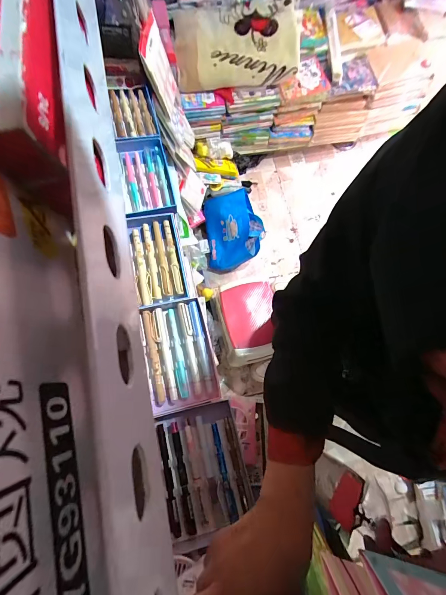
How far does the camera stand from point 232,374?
126.6 centimetres

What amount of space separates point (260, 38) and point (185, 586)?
154.3 centimetres

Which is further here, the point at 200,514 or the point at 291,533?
the point at 200,514

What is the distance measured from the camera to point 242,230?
4.279 feet

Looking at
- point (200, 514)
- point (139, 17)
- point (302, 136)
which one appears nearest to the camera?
point (200, 514)

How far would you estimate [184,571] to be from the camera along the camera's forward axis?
32.6cm

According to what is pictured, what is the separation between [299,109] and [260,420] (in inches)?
53.40

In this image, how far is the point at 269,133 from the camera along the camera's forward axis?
55.55 inches

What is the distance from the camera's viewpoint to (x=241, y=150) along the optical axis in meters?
1.45

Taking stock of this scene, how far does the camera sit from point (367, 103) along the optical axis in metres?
1.37

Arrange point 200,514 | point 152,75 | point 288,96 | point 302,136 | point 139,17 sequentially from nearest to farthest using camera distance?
point 200,514
point 139,17
point 152,75
point 288,96
point 302,136

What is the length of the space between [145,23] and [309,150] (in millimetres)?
1244

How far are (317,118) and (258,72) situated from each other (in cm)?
38.0

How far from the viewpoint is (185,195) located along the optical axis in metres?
1.00

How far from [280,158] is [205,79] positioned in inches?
23.14

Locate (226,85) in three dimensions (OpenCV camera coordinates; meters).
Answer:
(0.016, -0.861, 1.176)

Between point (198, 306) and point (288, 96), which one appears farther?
point (288, 96)

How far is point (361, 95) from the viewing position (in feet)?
4.35

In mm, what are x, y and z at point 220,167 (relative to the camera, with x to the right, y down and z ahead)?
(-12, -614, 1370)

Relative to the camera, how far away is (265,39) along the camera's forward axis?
113.2cm

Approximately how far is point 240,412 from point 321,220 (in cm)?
117.0

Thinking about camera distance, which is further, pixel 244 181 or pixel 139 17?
pixel 244 181

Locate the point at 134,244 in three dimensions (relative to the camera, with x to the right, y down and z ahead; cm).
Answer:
(-15.2, -9.2, 50.1)
